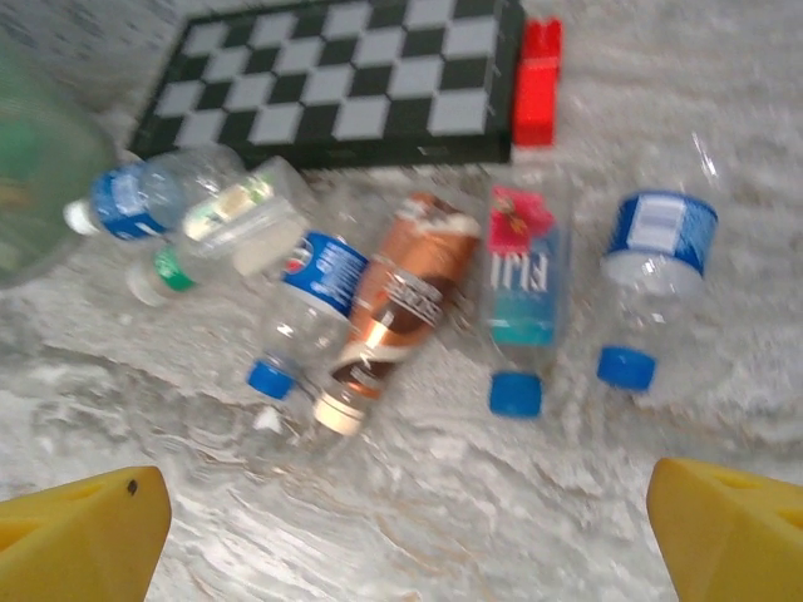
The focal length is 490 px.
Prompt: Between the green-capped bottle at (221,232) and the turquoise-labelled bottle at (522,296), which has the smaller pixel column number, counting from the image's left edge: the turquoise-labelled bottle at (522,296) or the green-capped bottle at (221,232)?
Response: the green-capped bottle

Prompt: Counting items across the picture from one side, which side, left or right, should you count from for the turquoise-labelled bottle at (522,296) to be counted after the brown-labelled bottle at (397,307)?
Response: left

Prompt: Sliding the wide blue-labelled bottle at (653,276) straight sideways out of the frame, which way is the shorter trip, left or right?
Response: right

